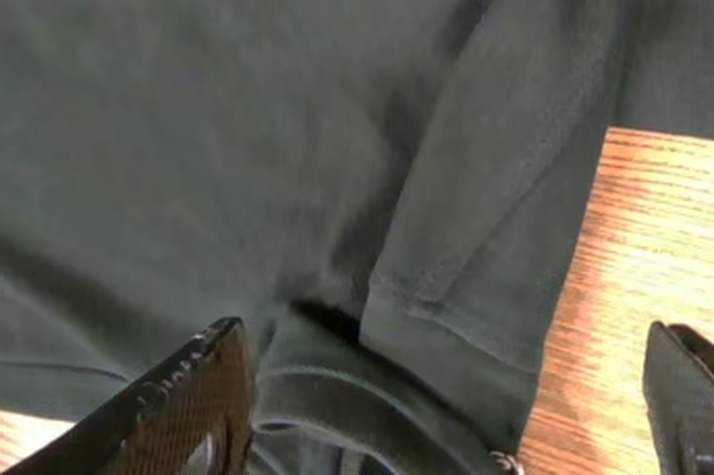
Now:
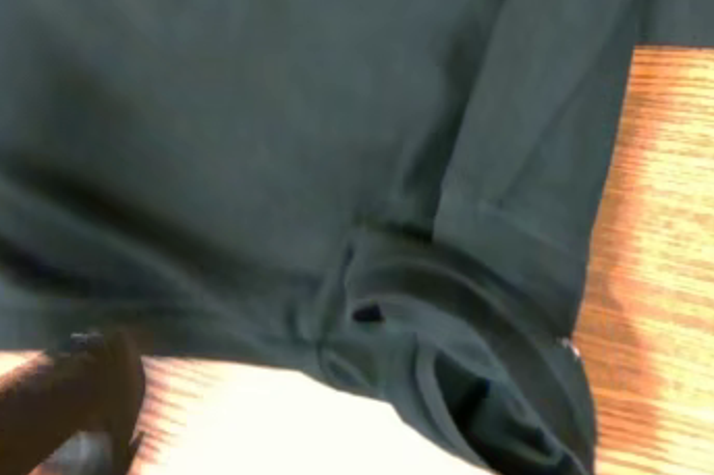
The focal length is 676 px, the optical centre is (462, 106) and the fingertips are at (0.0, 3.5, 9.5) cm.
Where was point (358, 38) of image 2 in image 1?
[283, 83]
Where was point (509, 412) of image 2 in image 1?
out of view
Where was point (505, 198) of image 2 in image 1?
[443, 301]
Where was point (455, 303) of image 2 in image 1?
[374, 433]
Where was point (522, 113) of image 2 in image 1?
[466, 206]
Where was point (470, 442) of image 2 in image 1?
out of view
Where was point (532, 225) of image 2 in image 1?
[474, 332]
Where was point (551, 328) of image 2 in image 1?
[490, 446]
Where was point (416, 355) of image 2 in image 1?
[340, 457]
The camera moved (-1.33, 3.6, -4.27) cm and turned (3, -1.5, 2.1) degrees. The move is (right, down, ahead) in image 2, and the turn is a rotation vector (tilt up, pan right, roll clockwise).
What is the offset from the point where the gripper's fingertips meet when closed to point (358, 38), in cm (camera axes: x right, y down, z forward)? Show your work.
Match in image 1: (283, 83)
Lens distortion: small
With the camera's turn undone = (283, 83) rotated by (-3, 1.5, -2.1) degrees = (302, 125)
Shift in y = 125 - 38 = 87 px
Pixels from centre = 125 - 106 = 19 px
Depth = (focal length · move down - pixels from centre · move ahead) / shift = (676 · 3.6 - 19 · (-4.27)) / 87 = (2433.6 - (-81.13)) / 87 = 2514.73 / 87 = 28.9 cm
Right of the camera = (x - centre x) · depth / focal length = (358 - 462) · 28.9 / 676 = -4.4 cm
Down from the camera = (y - centre y) · depth / focal length = (38 - 106) · 28.9 / 676 = -2.9 cm
From the fingertips = (right, down, depth) - fingertips = (-4.4, -2.9, 28.9) - (0.0, 3.5, 9.5) = (-4.4, -6.4, 19.4) cm
Would the fingertips close on that exact spot? no
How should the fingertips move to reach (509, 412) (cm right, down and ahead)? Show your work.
Match in image 1: out of view, so can't triangulate
Depth ≈ 25.8 cm
Right of the camera = (x - centre x) · depth / focal length = (509 - 462) · 25.8 / 676 = 1.8 cm
Down from the camera = (y - centre y) · depth / focal length = (412 - 106) · 25.8 / 676 = 11.7 cm
From the fingertips = (right, down, depth) - fingertips = (1.8, 11.7, 25.8) - (0.0, 3.5, 9.5) = (1.8, 8.2, 16.3) cm
Would the fingertips close on that exact spot? no
